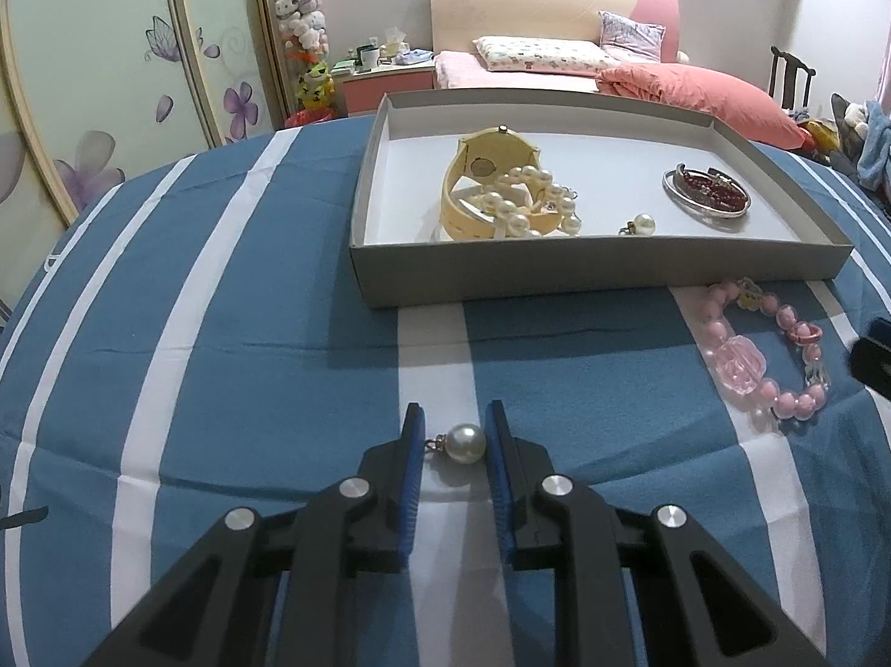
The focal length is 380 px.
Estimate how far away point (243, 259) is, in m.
0.189
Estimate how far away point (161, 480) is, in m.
0.109
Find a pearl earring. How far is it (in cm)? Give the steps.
Location: (467, 444)
Edge pixels: (449, 430), (467, 464)
Size in the image = sqrt((467 - 449)^2 + (464 - 430)^2) = 38 px
Real size ≈ 1.2 cm
Distance from the camera = focal length * real size / size in the image = 380 * 1.2 / 38 = 12.0 cm
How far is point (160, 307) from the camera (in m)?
0.170
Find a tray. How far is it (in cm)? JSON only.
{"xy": [581, 284], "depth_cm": 15.8}
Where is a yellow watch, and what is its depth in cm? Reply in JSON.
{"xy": [488, 170], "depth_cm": 20.6}
